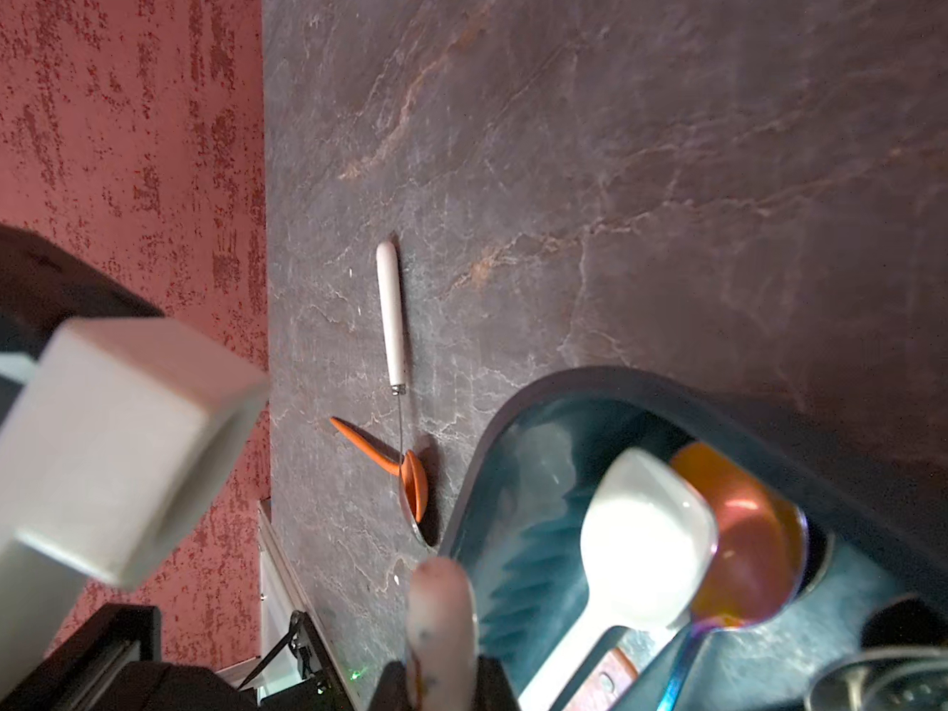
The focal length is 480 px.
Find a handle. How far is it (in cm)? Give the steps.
Pixel: (440, 612)
Edge pixels: (412, 705), (472, 706)
Size in pixels = √((472 - 412)² + (706 - 705)²) = 60 px
Real size ≈ 1.0 cm
Distance = focal length × real size / size in pixels = 480 × 1.0 / 60 = 8.0 cm
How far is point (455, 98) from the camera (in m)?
0.235
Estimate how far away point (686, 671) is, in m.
0.147
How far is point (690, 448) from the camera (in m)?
0.133
